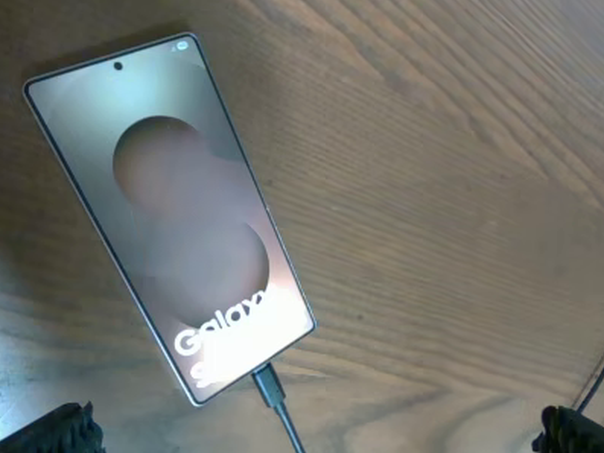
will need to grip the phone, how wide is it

roughly 0.077 metres

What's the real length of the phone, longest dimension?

roughly 0.161 metres

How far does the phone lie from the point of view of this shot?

roughly 0.215 metres

